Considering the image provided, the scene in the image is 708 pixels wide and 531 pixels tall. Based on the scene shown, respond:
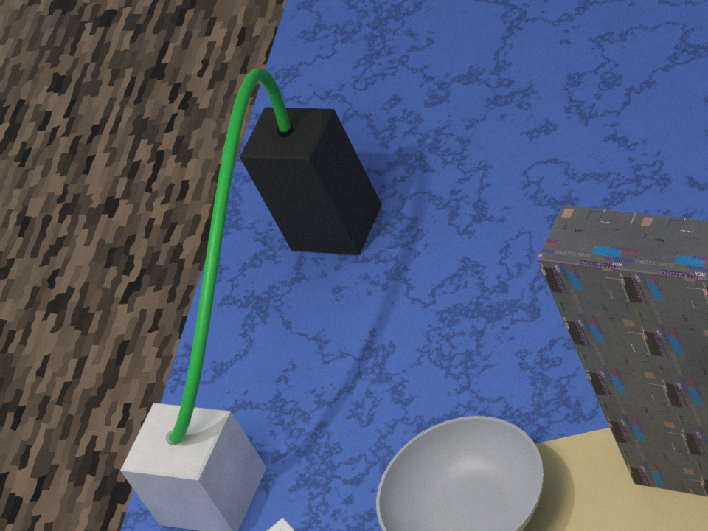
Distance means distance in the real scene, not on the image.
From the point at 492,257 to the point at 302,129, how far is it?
8.38 inches

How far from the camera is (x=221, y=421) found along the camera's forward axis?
1887 millimetres

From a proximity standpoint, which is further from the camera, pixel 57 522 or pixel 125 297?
pixel 125 297

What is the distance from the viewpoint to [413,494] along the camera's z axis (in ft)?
6.10

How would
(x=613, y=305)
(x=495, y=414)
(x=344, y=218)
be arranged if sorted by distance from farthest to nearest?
(x=344, y=218) → (x=495, y=414) → (x=613, y=305)

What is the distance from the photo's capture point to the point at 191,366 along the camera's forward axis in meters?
1.83

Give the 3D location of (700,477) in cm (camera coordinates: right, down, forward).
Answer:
(27.8, 17.0, 175.0)

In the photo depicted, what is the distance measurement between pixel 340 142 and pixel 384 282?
0.453 feet

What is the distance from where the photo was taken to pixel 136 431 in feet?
10.51

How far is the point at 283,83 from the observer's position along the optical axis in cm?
229.6

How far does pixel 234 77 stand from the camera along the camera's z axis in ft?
12.00

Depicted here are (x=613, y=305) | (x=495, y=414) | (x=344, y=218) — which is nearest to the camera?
(x=613, y=305)

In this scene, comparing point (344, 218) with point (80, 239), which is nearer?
point (344, 218)

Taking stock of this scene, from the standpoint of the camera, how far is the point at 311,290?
208.2 cm

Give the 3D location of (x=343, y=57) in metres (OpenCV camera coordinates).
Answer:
(-0.011, -0.218, 2.290)

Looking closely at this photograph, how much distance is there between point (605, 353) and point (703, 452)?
127mm

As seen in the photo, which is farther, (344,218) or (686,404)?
(344,218)

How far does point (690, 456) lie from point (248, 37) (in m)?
2.11

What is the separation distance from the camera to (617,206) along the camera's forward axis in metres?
2.02

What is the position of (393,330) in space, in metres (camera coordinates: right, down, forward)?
(0.036, 0.059, 2.012)

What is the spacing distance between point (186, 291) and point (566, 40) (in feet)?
4.23

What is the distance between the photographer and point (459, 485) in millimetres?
1859

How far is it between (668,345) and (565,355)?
307 millimetres
